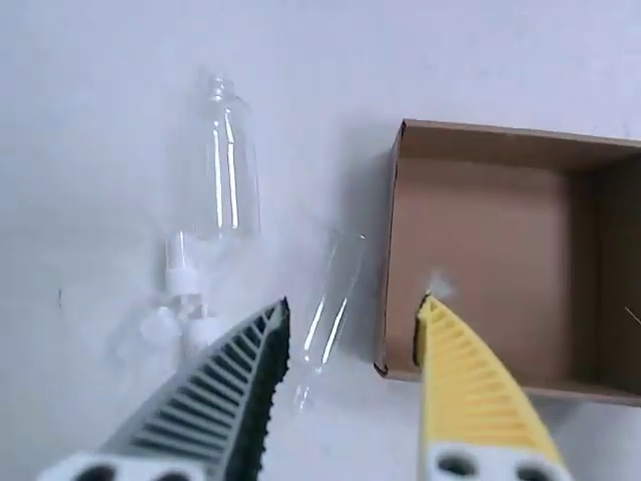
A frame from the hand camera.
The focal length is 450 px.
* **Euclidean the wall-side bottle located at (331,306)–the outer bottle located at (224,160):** 12.7cm.
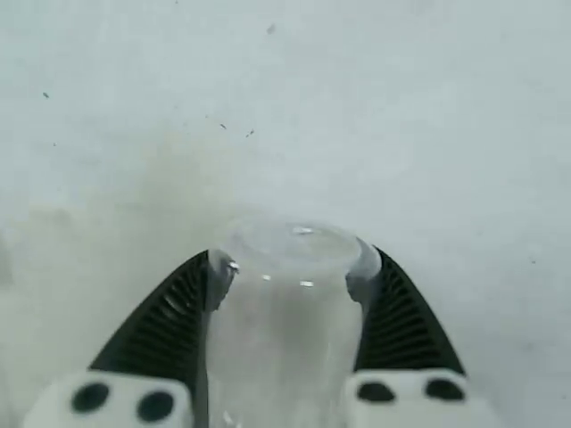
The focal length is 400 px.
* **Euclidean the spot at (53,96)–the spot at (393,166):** 12.3cm.
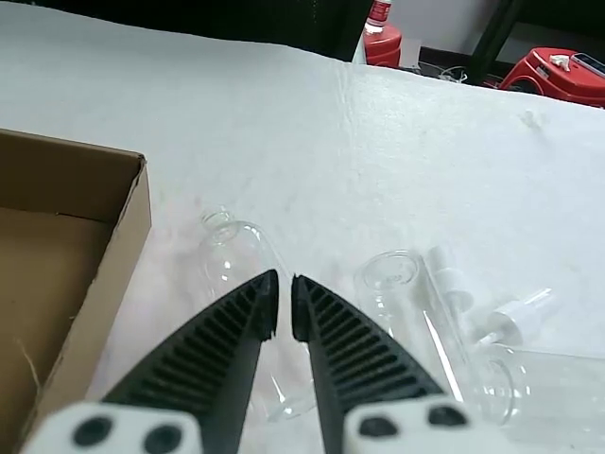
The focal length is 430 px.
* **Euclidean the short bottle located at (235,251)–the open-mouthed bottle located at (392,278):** 9.5cm.
